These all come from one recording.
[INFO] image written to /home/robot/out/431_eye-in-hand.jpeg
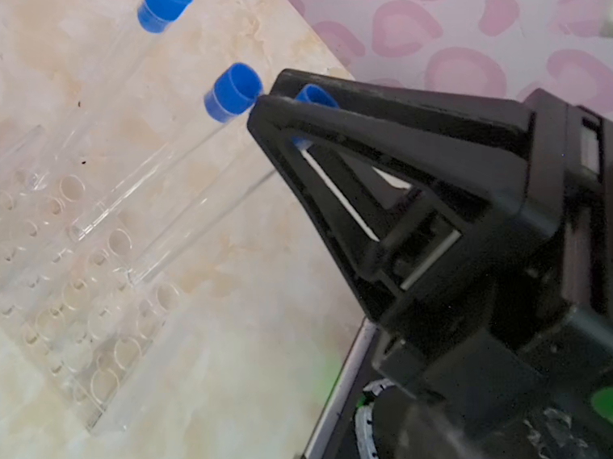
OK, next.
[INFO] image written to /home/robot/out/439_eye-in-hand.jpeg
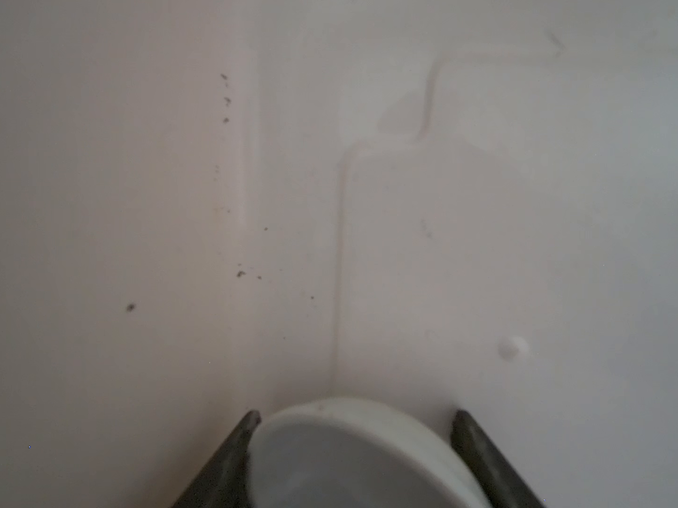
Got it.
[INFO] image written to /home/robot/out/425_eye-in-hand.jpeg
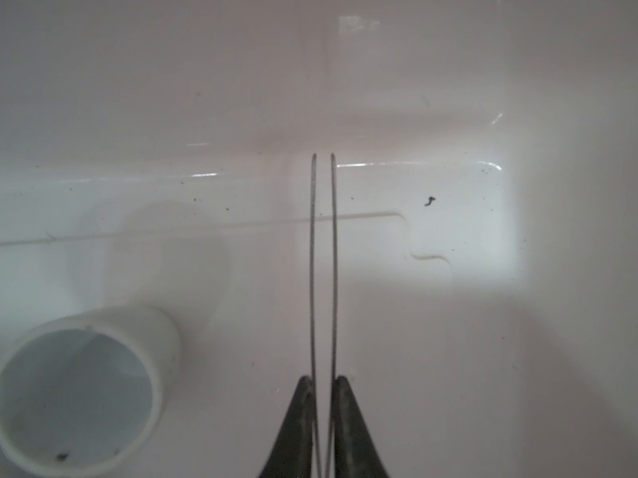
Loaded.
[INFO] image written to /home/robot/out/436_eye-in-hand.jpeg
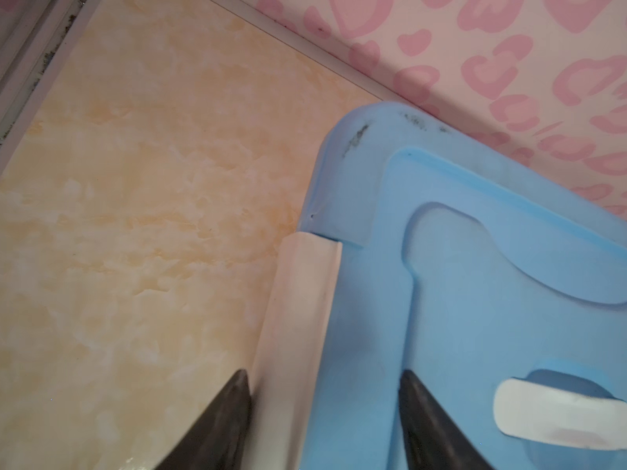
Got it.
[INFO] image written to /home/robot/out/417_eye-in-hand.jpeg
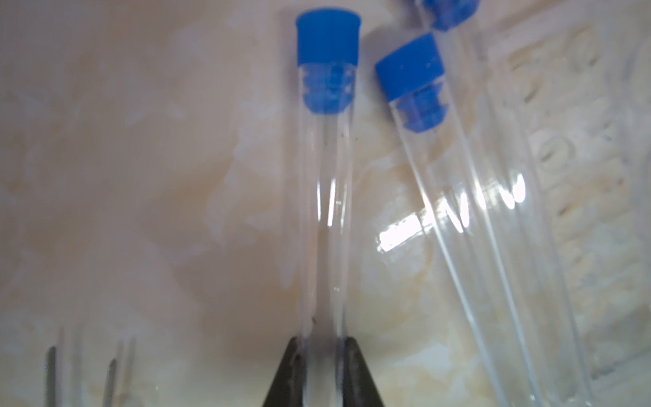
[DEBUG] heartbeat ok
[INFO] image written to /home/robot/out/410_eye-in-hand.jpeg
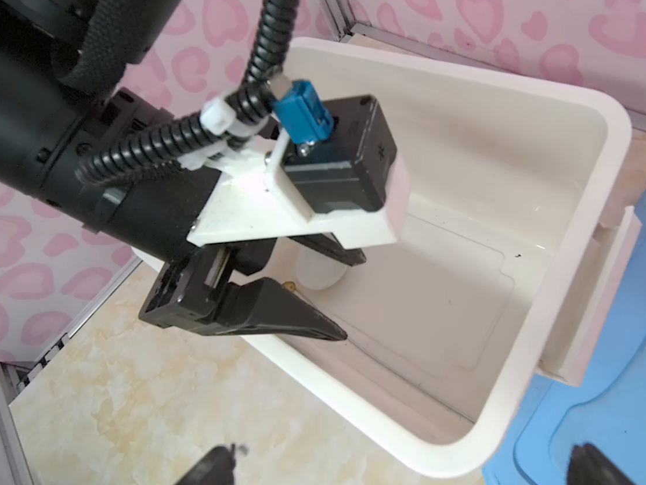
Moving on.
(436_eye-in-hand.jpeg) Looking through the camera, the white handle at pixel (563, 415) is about 12.8 centimetres away.
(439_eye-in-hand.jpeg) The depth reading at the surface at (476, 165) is 7.5 centimetres.
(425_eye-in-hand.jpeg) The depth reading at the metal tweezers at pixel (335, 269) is 11.7 centimetres.
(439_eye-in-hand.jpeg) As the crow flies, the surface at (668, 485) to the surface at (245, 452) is 11.3 centimetres.
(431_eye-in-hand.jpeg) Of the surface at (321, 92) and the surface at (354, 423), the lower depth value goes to the surface at (321, 92).
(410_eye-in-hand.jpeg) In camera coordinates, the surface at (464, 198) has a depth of 39.6 centimetres.
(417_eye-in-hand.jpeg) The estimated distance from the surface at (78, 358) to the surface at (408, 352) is 11.8 centimetres.
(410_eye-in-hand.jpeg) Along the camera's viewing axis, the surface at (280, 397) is 42.3 centimetres out.
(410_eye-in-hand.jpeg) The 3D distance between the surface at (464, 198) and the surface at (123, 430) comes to 45.4 centimetres.
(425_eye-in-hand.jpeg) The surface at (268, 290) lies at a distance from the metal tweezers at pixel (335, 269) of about 3.0 centimetres.
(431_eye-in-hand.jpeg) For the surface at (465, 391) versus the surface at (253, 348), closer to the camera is the surface at (465, 391).
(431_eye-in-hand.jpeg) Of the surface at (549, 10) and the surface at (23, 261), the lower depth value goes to the surface at (23, 261).
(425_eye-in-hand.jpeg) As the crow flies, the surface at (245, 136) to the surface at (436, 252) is 9.5 centimetres.
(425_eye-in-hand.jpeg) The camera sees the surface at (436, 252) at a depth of 12.1 centimetres.
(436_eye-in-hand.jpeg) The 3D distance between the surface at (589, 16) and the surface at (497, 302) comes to 29.7 centimetres.
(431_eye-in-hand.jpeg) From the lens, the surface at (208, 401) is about 33.2 centimetres away.
